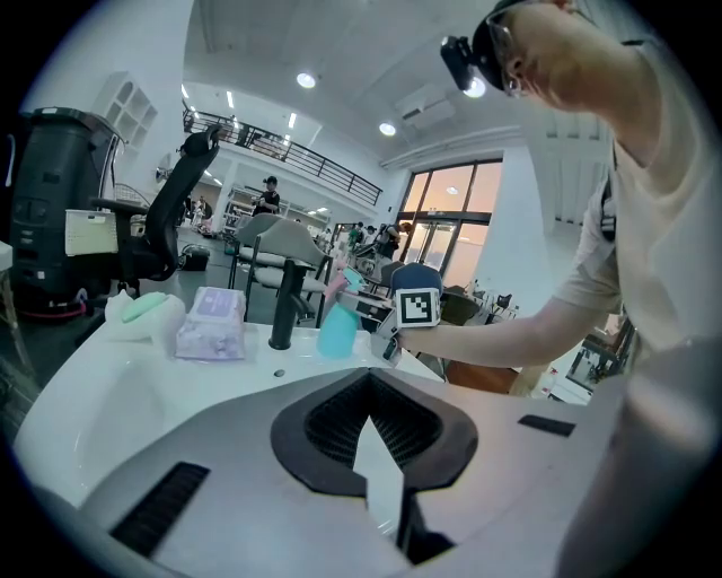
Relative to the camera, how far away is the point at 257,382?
0.222m

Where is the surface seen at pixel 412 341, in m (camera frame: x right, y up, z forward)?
(0.086, -0.097, 0.295)

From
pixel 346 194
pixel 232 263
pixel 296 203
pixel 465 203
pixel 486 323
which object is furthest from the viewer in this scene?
pixel 296 203

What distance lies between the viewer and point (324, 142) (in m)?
4.782

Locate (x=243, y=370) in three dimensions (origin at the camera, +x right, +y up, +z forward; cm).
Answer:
(-19.7, -13.5, 22.7)

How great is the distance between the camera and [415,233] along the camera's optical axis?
516.0 centimetres

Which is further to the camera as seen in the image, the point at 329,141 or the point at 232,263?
the point at 329,141

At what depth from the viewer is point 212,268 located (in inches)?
70.51

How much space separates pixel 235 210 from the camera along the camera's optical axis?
4649 mm

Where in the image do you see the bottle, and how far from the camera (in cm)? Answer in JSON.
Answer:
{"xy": [336, 327], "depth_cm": 34.3}

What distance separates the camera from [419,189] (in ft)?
17.287

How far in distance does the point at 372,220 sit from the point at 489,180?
427.4 centimetres

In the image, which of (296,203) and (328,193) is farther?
(296,203)

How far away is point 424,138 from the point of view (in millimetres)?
4319

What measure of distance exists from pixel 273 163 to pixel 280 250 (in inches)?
195.31

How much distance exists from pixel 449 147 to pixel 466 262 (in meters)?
3.430

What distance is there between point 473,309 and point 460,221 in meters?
3.619

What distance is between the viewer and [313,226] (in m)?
6.532
